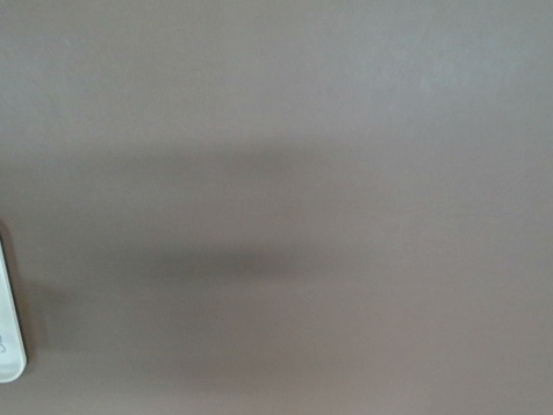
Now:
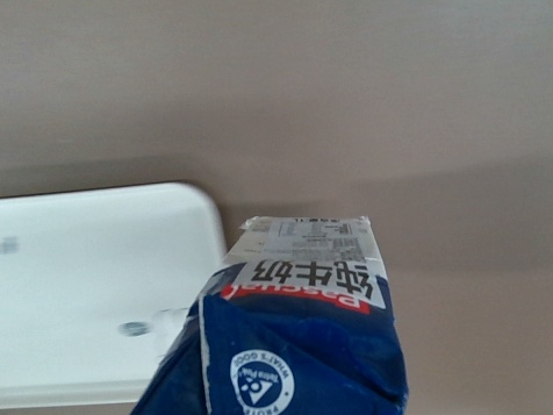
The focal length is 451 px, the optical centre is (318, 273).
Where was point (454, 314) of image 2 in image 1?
[187, 335]
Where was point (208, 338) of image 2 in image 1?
moved
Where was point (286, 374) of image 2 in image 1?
out of view
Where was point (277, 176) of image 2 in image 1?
[47, 214]
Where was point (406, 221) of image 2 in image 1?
[143, 258]
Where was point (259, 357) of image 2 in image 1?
out of view
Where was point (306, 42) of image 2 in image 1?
[63, 125]
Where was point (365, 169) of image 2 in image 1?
[110, 217]
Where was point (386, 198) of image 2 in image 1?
[127, 240]
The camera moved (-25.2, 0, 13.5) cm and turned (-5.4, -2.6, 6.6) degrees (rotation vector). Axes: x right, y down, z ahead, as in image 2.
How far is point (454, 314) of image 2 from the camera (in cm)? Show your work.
Match in image 1: (187, 335)
Lens distortion: small
With the camera's turn undone = (187, 335) rotated by (5.4, 2.6, -6.6) degrees = (215, 305)
Parallax in x = 215 - 454 = -239 px
Pixels from centre = 215 - 318 = -103 px
Depth = (focal length × move right - pixels from centre × move ahead) / parallax = (451 × (-25.2) - (-103) × 13.5) / (-239) = (-11365.2 - (-1390.5)) / (-239) = -9974.7 / (-239) = 41.7 cm
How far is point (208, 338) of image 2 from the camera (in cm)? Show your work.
Match in image 1: it moved, so can't triangulate
Depth ≈ 11.1 cm
